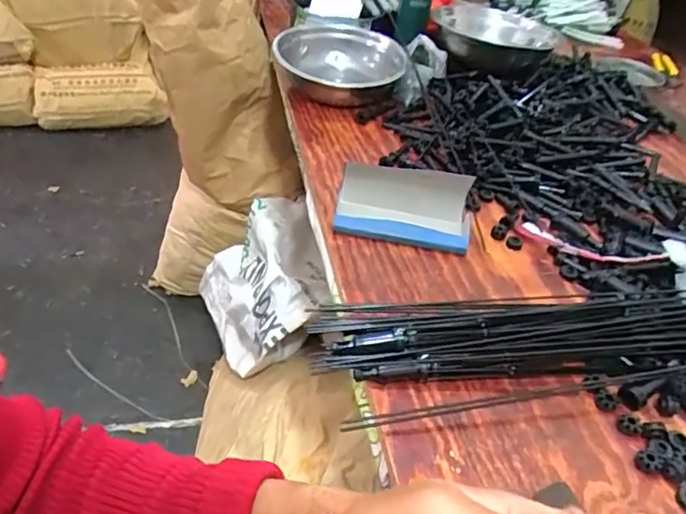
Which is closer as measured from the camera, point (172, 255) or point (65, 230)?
point (172, 255)

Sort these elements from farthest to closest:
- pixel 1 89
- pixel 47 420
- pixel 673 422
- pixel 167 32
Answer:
pixel 1 89
pixel 167 32
pixel 673 422
pixel 47 420

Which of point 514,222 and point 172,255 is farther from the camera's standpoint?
point 172,255

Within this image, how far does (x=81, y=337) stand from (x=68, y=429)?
1305 millimetres

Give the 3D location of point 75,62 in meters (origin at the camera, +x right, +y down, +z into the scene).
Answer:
(-1.194, -0.868, 2.467)

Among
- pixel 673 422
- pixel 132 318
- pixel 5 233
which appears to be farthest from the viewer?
pixel 5 233

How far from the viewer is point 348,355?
20.98 inches

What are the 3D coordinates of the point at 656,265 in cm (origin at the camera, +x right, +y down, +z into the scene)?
(36.2, 0.9, 67.2)

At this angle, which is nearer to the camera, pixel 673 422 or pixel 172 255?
pixel 673 422

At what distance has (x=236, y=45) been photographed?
1.163 metres

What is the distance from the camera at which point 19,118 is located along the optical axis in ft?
7.676

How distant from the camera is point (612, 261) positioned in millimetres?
671

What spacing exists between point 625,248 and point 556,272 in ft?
0.302

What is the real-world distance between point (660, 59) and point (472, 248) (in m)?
0.900

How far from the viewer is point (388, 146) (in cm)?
89.1

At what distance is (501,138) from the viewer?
85.0 cm

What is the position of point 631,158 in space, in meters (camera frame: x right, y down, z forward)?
(0.425, -0.145, 0.853)

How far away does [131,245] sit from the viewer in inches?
76.77

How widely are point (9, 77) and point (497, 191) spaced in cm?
229.0

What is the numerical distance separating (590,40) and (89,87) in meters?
1.941

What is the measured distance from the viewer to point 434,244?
26.94 inches

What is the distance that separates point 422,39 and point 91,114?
1853 millimetres

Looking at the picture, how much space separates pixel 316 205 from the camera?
0.744m
